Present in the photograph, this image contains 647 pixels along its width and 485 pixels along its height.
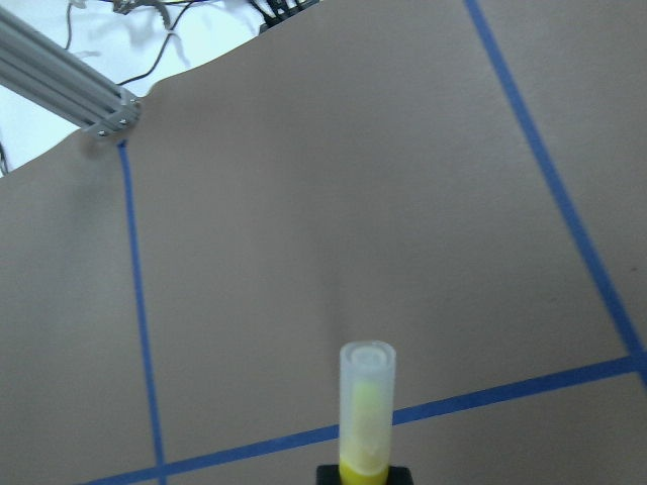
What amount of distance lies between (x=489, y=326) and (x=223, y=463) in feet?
0.813

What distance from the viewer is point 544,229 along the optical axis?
339mm

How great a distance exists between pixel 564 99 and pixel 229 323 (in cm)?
33.5

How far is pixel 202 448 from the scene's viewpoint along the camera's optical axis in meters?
0.407

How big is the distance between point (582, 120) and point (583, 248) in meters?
0.098

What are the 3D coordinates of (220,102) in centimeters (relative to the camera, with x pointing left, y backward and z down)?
(11.0, -49.9, -14.8)

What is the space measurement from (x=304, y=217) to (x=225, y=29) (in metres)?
0.399

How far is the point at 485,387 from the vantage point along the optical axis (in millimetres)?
329

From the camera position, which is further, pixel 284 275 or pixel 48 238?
pixel 48 238

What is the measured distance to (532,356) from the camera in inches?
12.67

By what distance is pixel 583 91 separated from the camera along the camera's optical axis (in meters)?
0.352

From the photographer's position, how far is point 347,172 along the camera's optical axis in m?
0.417

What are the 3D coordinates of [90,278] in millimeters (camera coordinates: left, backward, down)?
(257, -514, 42)

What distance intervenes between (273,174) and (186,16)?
0.416 m

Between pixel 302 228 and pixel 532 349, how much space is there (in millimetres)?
209

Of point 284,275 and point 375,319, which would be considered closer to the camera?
point 375,319

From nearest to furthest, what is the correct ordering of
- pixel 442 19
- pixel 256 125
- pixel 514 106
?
pixel 514 106 → pixel 442 19 → pixel 256 125

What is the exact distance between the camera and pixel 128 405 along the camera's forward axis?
0.451 m

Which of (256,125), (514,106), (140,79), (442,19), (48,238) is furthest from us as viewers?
(140,79)

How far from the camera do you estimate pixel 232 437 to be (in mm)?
399

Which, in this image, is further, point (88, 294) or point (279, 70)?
point (88, 294)

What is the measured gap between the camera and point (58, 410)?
486 mm

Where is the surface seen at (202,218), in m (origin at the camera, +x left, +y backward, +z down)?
(0.122, -0.471, -0.022)
